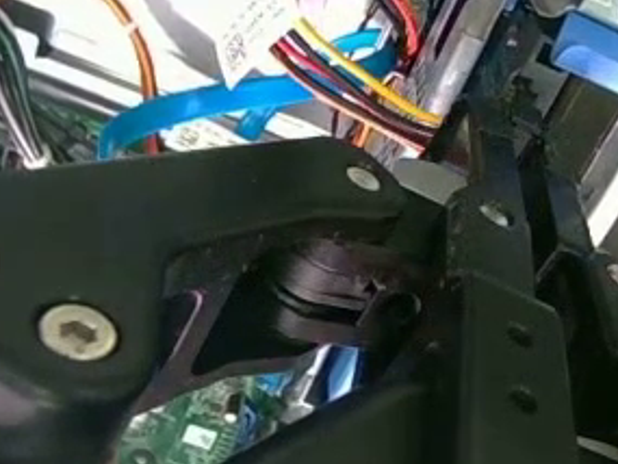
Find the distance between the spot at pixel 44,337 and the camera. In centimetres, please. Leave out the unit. 7.3
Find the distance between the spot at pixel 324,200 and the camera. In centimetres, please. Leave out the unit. 10.4
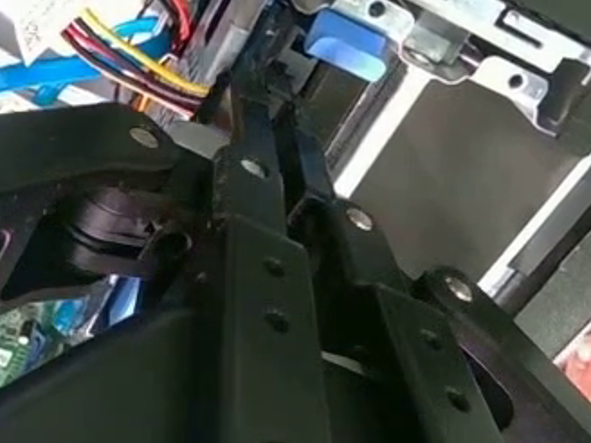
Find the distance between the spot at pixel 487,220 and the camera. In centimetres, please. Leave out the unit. 20.0
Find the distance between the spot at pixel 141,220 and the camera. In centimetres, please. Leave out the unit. 10.9
